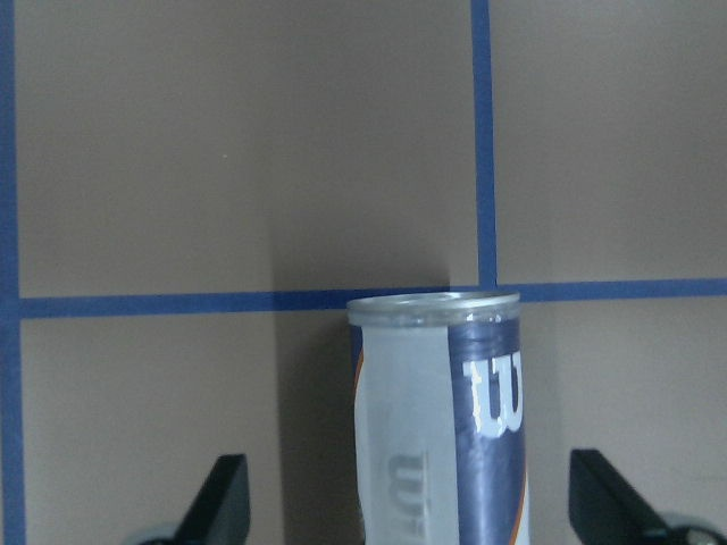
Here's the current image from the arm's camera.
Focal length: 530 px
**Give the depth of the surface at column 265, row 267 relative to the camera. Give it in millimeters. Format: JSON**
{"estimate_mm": 265}

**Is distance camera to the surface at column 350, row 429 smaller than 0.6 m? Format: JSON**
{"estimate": true}

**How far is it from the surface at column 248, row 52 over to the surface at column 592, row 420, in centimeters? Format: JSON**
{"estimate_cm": 26.4}

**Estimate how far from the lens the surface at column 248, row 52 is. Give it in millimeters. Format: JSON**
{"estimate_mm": 265}

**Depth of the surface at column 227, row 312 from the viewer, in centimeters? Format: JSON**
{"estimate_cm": 26.3}

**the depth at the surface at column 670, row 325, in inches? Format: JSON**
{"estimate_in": 11.5}

